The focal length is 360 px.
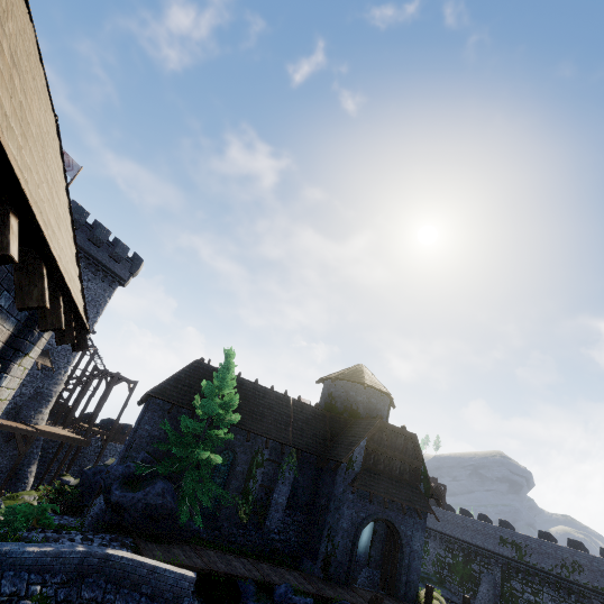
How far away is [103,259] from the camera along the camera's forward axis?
1287 inches

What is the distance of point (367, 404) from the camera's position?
27474 mm

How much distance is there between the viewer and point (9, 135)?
2740mm

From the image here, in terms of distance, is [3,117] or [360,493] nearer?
[3,117]

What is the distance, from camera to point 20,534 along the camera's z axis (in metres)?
11.5

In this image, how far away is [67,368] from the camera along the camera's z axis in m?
31.3

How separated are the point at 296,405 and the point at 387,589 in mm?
11549

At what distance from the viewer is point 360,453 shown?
2249 cm

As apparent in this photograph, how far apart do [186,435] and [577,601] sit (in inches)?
1529

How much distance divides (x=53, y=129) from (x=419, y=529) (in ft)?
86.8

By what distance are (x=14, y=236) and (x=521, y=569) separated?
2000 inches

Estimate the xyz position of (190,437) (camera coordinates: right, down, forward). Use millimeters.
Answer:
(-5879, 7065, 18844)

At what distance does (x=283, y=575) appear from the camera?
17.9 meters

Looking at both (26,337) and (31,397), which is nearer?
(26,337)

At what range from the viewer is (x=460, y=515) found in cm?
4586

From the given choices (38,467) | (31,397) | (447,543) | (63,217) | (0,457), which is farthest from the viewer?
(447,543)

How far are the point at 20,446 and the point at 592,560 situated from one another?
48.3 m

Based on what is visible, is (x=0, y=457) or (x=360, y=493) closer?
(x=360, y=493)

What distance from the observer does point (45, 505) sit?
1560 centimetres

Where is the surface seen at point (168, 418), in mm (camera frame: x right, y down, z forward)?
(-7883, 6837, 21164)

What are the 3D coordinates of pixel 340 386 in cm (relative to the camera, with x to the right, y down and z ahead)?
(297, 657, 2828)

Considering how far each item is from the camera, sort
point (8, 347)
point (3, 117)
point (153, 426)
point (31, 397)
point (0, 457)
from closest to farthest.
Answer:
point (3, 117) → point (8, 347) → point (153, 426) → point (0, 457) → point (31, 397)

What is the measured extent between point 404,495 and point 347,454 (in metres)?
4.30
